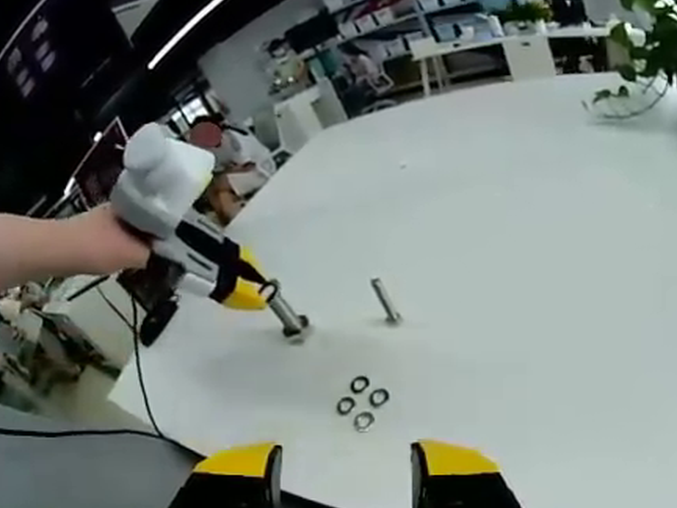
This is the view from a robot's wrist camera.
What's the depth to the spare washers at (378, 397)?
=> 28.0 centimeters.
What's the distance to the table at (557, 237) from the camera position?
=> 32.8 centimeters.
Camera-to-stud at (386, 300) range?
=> 32.5 centimeters.
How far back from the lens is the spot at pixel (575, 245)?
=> 30.6 centimeters.
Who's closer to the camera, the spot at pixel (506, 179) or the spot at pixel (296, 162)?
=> The spot at pixel (506, 179).
